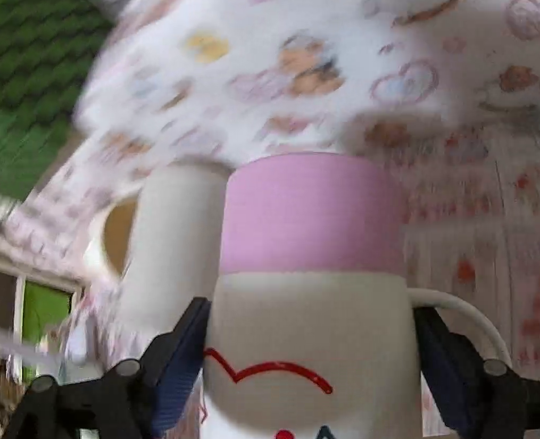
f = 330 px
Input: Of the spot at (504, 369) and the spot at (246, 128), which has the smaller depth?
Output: the spot at (504, 369)
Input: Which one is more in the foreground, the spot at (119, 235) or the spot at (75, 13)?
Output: the spot at (75, 13)
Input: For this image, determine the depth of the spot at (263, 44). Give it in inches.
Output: ~4.8 in
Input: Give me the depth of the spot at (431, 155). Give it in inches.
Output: ~6.9 in
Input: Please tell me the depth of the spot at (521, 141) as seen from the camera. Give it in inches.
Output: ~5.5 in
